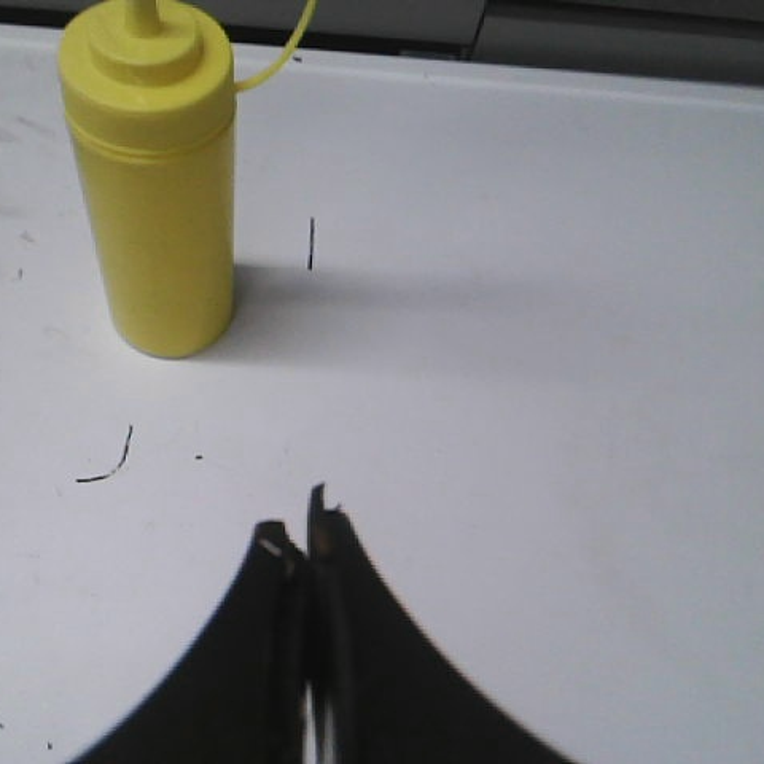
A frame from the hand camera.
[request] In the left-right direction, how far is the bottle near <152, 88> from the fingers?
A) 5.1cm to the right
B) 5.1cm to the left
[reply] B)
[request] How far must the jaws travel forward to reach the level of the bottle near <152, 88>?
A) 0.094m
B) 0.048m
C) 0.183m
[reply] C)
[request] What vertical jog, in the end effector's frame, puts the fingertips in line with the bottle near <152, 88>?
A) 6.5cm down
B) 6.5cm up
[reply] B)
